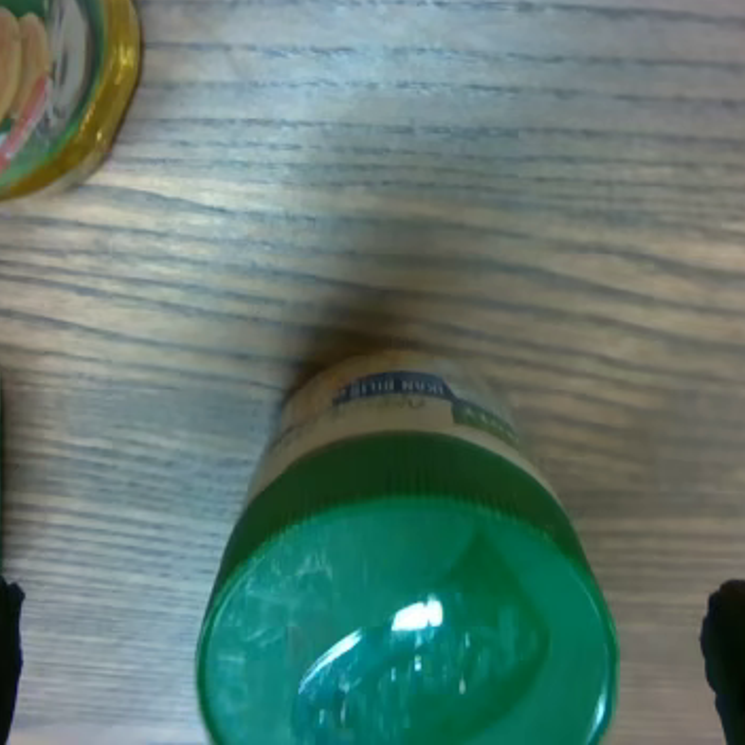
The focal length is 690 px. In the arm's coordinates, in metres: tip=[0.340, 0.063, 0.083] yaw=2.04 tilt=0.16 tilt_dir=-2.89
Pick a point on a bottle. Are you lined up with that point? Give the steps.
Bottle: pixel (409, 625)
Going straight down, the gripper lands at: (375, 601)
Offset right in the image ≈ 0.004 m
Offset up in the image ≈ -0.003 m
Image right, in the arm's axes = (cos(yaw), sin(yaw)) = (cos(2.04), sin(2.04)) = (-0.452, 0.892)
Image up, in the arm's axes = (-sin(yaw), cos(yaw)) = (-0.892, -0.452)
Move = offset right * image right + offset up * image up = 0.004 * (-0.452, 0.892) + (-0.003) * (-0.892, -0.452) = (0.001, 0.005) m
Goal = tip + move = (0.340, 0.063) + (0.001, 0.005) = (0.341, 0.068) m
Length of the move = sqrt(0.001^2 + 0.005^2) = 0.005 m
Lined up (within 0.02 m)? 0.005 < 0.02, so yes
